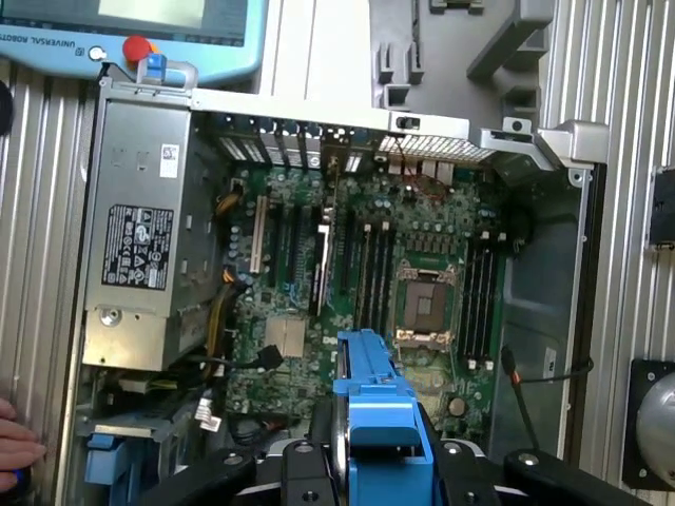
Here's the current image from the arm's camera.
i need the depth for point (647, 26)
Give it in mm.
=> Point (647, 26) sits about 524 millimeters away.
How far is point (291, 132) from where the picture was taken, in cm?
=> The depth is 36.4 centimeters.
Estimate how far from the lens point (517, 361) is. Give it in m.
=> It's about 0.441 meters away.
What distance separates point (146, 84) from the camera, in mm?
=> Point (146, 84) sits about 327 millimeters away.
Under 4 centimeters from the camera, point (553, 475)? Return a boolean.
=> False
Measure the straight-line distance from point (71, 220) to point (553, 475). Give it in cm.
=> My estimate is 55.0 centimeters.
